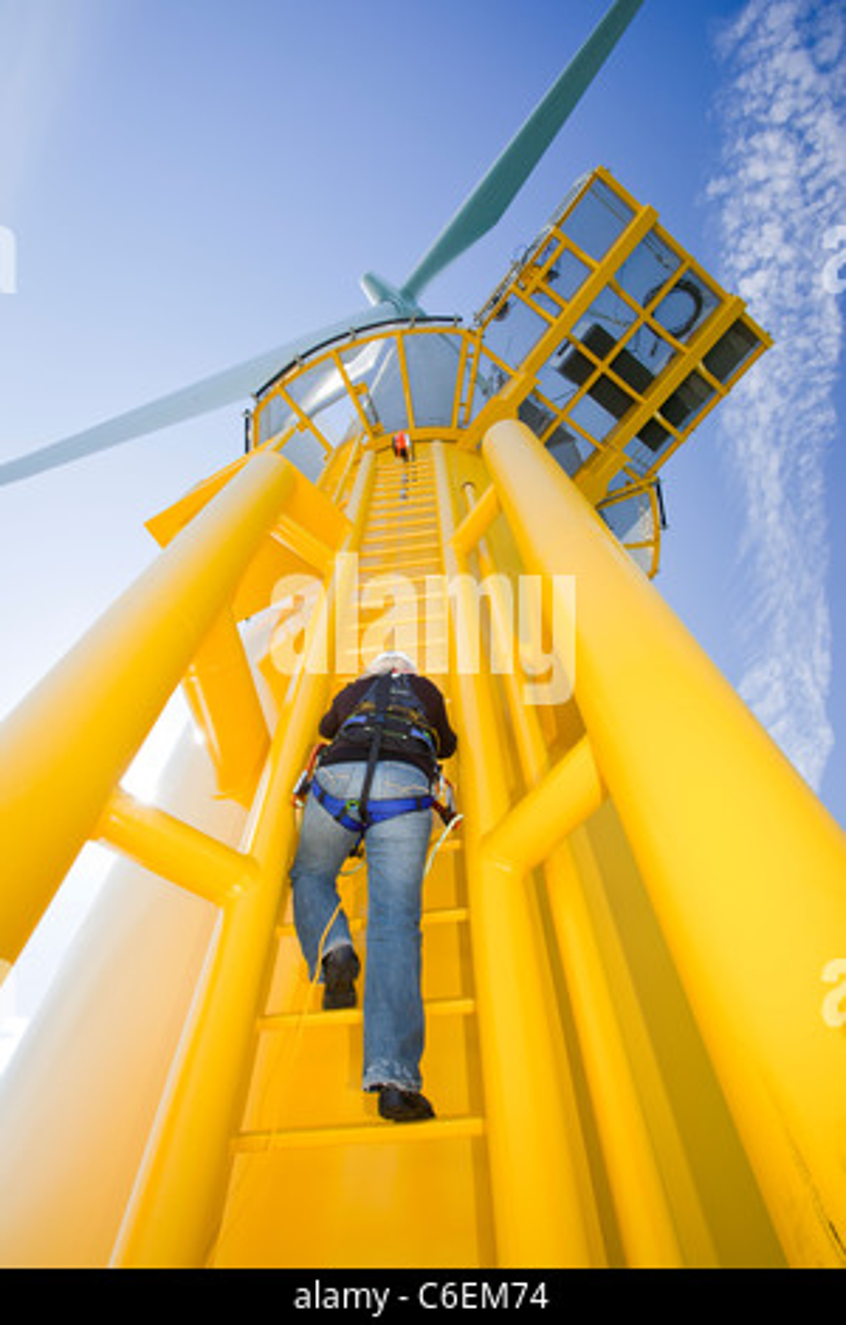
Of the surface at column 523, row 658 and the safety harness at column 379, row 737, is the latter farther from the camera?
Nope.
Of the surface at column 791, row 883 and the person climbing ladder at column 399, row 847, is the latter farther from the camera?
Yep.
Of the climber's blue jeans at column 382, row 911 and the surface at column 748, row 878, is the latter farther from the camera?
Nope.
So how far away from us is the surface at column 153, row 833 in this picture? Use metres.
It's roughly 2.077 metres from the lens.
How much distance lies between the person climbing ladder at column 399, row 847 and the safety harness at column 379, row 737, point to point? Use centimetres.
About 38.4 centimetres.
